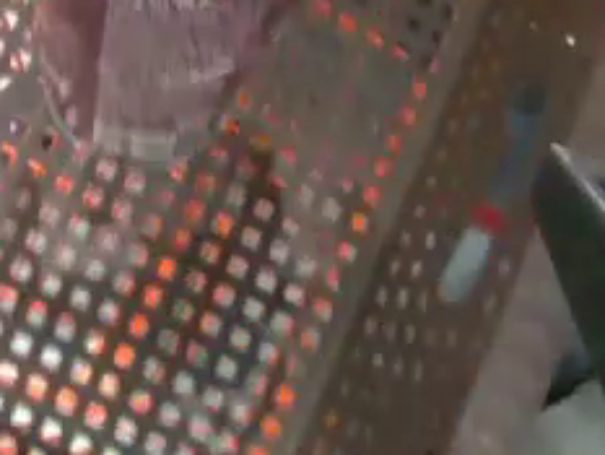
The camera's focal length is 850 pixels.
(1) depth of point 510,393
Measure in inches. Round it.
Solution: That's 9 inches.
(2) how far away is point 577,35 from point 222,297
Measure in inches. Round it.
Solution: Straight line: 6 inches.
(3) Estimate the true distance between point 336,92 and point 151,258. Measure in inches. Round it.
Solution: Best guess: 4 inches.
